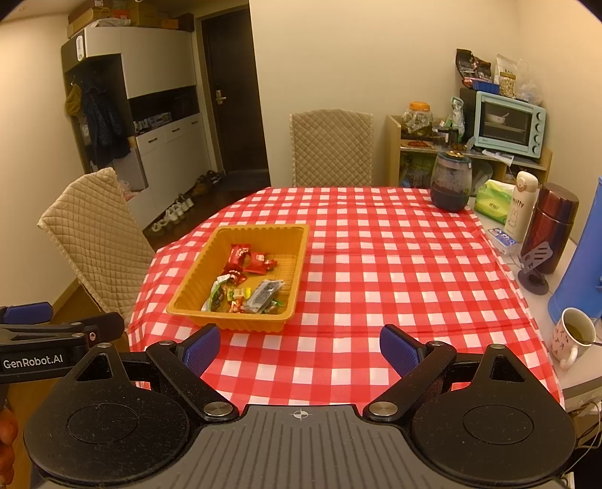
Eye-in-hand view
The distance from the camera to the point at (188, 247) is 2.2 ft.
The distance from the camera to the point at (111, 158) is 6.2 ft.
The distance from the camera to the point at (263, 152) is 10.8 ft.
